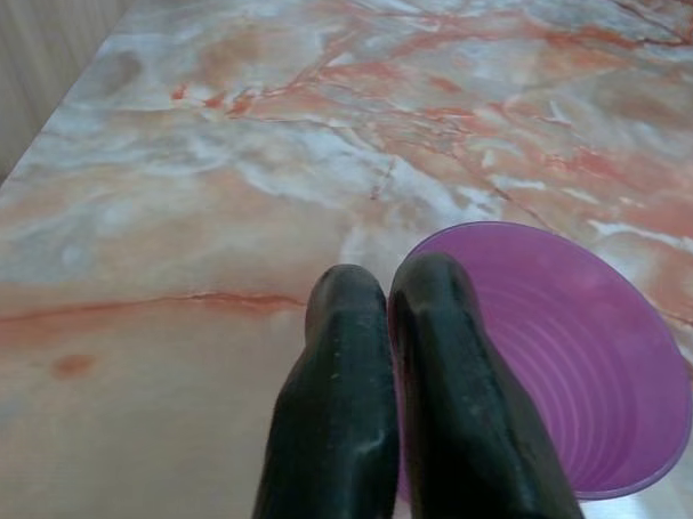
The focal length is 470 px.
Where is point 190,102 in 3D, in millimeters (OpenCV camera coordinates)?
(-98, -99, 293)

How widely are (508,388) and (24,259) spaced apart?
213 mm

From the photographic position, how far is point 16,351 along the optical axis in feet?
0.57

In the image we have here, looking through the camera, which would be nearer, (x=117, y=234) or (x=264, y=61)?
(x=117, y=234)

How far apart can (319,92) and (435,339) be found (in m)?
0.28

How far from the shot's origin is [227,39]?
0.35 metres

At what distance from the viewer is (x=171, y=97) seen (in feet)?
0.96

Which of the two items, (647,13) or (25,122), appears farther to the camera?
(25,122)

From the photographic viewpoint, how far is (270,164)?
0.26 m

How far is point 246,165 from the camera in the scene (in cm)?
25.9

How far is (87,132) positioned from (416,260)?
23.7cm

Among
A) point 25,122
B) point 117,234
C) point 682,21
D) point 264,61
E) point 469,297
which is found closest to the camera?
point 469,297

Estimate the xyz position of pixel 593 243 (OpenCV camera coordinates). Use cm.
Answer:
(13.8, -0.9, 25.5)

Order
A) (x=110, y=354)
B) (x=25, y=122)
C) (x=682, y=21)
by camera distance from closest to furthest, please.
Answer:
(x=110, y=354) < (x=682, y=21) < (x=25, y=122)

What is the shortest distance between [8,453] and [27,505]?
0.064ft

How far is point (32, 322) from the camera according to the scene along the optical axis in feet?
0.60

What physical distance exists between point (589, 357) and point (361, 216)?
0.14 meters

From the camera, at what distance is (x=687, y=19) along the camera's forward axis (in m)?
0.56

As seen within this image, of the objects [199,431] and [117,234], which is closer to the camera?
[199,431]

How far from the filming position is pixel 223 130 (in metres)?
0.28

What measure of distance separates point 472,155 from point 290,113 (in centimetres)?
11.9

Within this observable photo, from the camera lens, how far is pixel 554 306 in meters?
0.15

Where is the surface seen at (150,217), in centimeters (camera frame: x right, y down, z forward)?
(-9.5, -2.0, 22.6)
